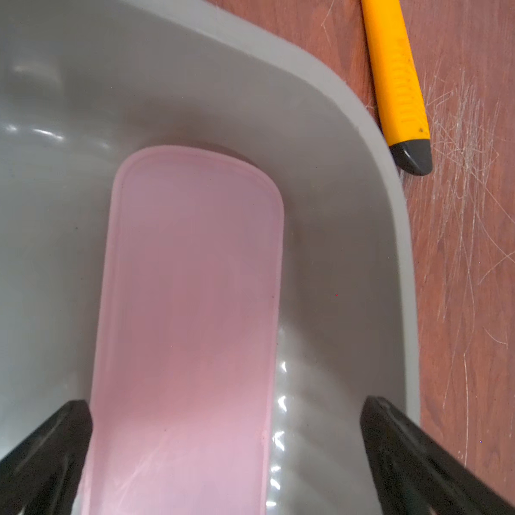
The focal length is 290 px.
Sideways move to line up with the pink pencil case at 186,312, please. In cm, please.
2.0cm left to line up with the pink pencil case at 186,312.
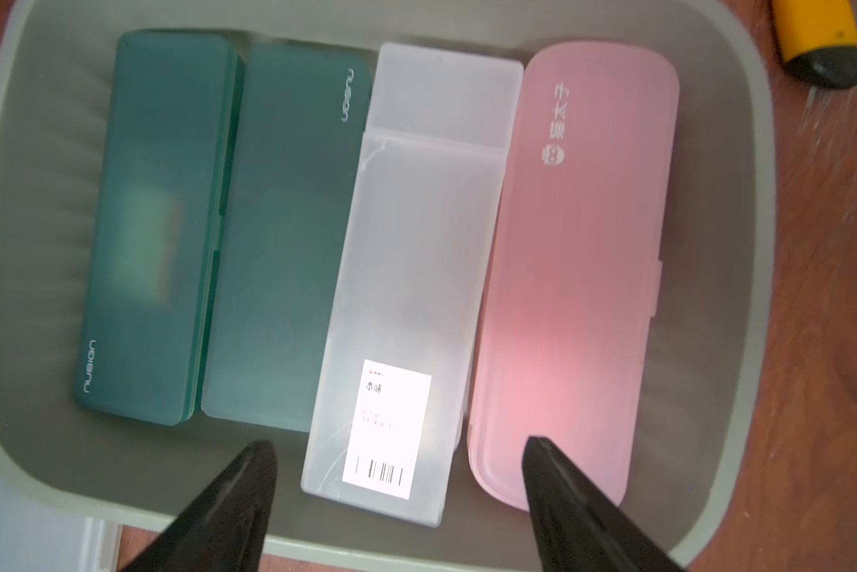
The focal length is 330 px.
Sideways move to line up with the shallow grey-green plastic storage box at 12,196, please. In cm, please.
20.1cm left to line up with the shallow grey-green plastic storage box at 12,196.
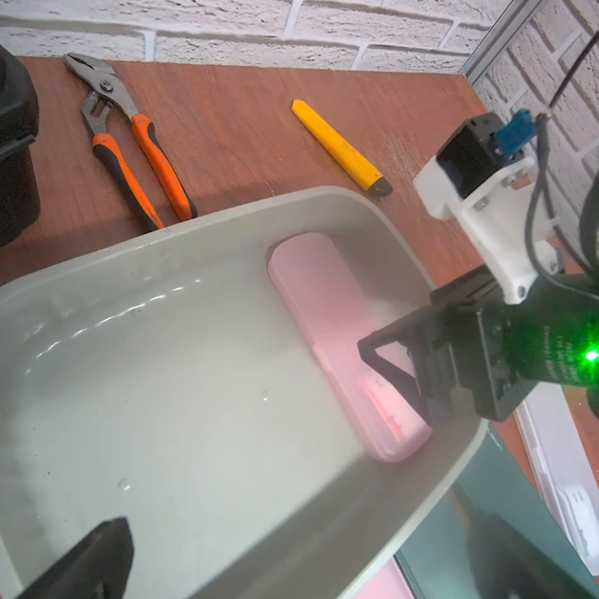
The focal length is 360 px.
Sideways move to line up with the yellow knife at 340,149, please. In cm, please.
4.5cm right to line up with the yellow knife at 340,149.
